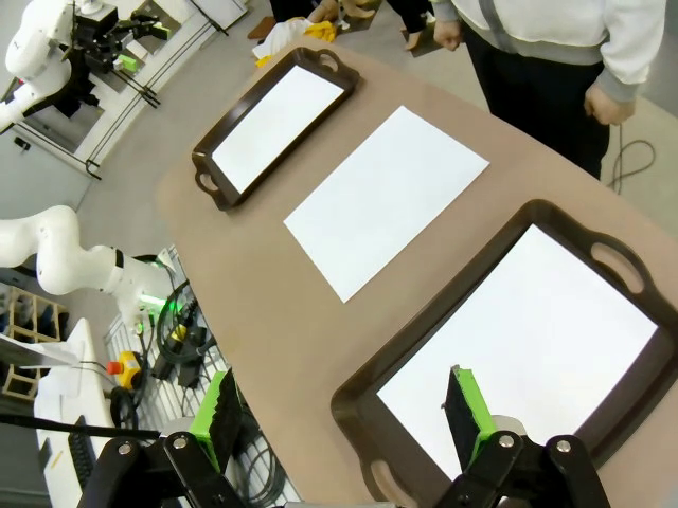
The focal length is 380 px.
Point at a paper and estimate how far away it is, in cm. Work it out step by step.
Position in the image: (408, 169)
Opposite edges: (314, 262), (445, 135)
Apparent span = √((445 − 314)² + (262 − 135)²) = 182 px
Real span ≈ 29.4 cm
Distance = focal length × real span ÷ apparent span = 380 × 29.4 ÷ 182 = 61.4 cm
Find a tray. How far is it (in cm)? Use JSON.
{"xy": [377, 436], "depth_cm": 45.2}
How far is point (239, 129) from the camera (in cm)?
84.7
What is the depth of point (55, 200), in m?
3.628
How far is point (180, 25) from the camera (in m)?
3.346
